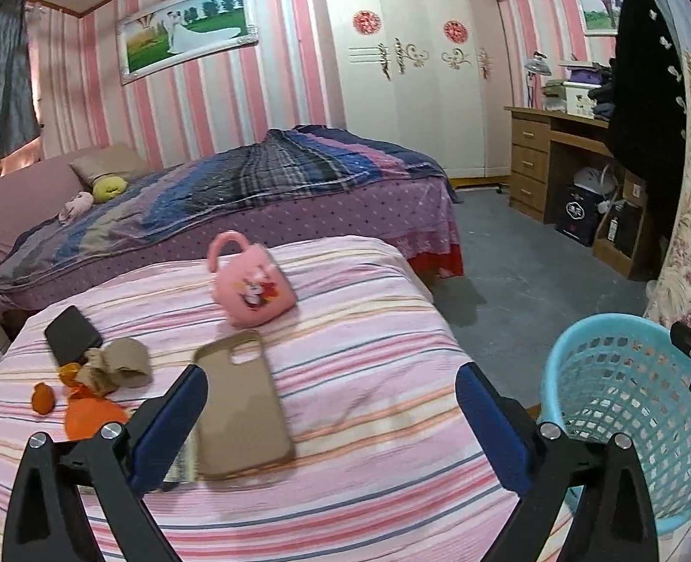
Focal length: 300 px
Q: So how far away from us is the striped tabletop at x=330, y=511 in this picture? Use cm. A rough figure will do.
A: 15 cm, roughly.
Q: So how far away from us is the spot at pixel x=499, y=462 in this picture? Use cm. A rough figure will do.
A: 7 cm, roughly.
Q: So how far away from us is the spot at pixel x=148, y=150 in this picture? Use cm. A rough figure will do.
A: 224 cm, roughly.
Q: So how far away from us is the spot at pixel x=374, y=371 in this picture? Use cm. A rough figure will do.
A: 24 cm, roughly.
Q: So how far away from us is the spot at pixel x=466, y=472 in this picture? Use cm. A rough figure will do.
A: 16 cm, roughly.
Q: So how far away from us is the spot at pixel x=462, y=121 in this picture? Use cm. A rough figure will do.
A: 214 cm, roughly.
